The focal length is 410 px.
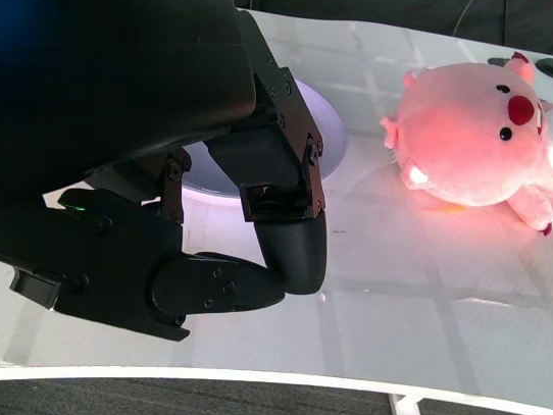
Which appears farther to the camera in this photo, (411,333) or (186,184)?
(186,184)

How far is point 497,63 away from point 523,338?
479mm

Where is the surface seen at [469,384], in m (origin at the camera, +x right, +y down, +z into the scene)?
(0.120, 0.111, 0.250)

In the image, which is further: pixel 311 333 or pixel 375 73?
pixel 375 73

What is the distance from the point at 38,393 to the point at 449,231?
891 mm

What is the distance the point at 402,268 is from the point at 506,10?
33.47 inches

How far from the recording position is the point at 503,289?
31.1 centimetres

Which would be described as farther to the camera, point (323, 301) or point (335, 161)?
point (335, 161)

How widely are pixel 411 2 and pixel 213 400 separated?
97.1 cm

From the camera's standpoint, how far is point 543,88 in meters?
0.588

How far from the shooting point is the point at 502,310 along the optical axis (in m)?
0.297

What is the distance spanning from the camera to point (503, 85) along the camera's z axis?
305mm

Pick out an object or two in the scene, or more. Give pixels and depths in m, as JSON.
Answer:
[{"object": "doll", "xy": [483, 130], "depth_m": 0.300}]

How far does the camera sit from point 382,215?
0.338m

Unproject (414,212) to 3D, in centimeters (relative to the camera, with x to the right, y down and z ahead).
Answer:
(11.8, 0.5, 35.0)

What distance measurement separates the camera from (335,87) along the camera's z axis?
1.534 feet

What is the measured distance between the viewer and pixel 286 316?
25.5 centimetres

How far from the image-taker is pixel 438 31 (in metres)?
0.923
